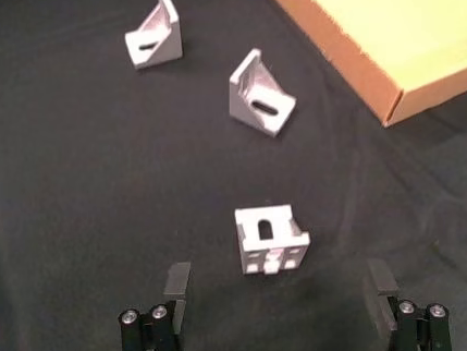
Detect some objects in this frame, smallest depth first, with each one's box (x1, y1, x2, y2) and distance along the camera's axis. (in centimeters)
- silver metal corner bracket: [235, 205, 310, 275]; 22.4 cm
- silver metal corner bracket: [229, 49, 296, 136]; 32.6 cm

